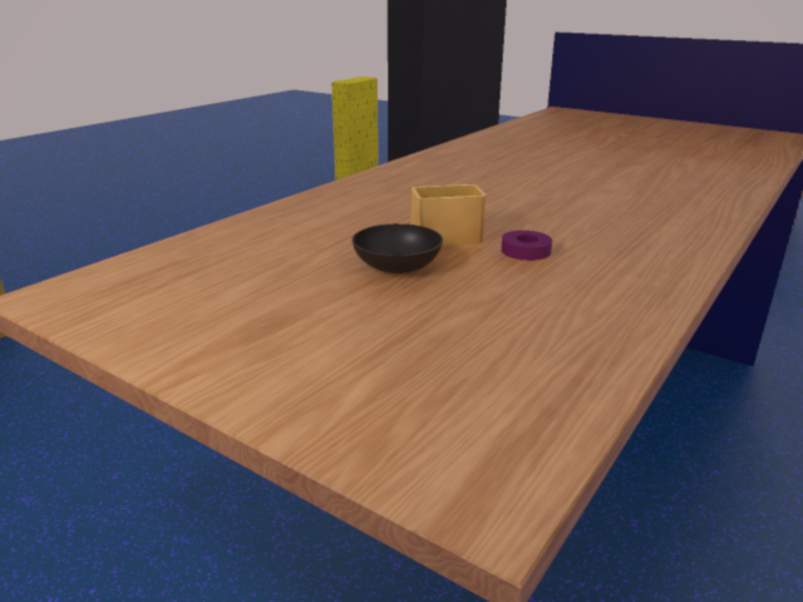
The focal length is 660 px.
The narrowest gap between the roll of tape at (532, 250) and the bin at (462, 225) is 1.3 inches.
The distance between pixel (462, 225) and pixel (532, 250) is 4.4 inches.
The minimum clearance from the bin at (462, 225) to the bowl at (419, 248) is 0.7 inches.
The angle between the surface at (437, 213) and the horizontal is 90 degrees.
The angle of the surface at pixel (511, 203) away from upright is 90 degrees.
